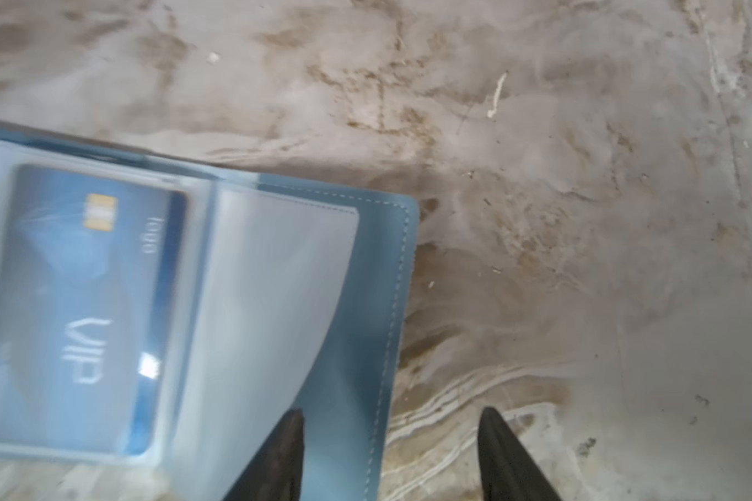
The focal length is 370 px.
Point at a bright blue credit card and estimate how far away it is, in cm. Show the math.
Position in the image: (81, 306)
Edge pixels: (58, 448), (103, 178)
Span in pixels = sqrt((103 - 58)^2 + (448 - 178)^2) = 274 px
True span ≈ 8.8 cm
Depth = focal length * true span / span in pixels = 370 * 8.8 / 274 = 11.9 cm
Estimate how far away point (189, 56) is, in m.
0.136
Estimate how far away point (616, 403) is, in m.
0.161
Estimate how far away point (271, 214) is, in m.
0.126
